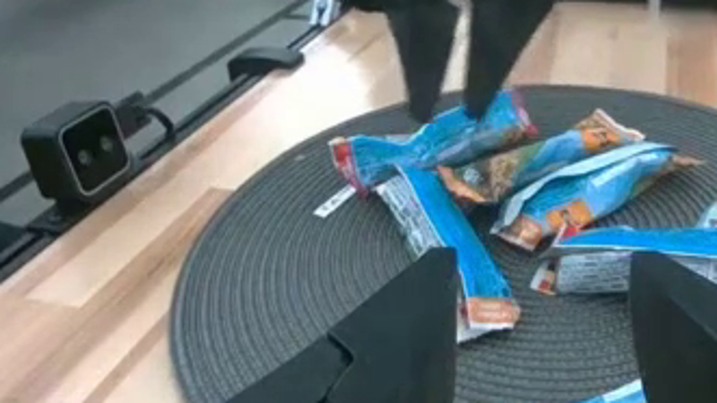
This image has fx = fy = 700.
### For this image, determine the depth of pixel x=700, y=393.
approx. 8 cm

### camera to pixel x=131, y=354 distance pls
approx. 33 cm

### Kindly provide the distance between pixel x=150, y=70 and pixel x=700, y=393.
approx. 331 cm

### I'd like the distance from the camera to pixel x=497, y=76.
approx. 32 cm

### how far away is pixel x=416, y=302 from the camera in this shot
approx. 9 cm

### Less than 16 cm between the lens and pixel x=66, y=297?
no

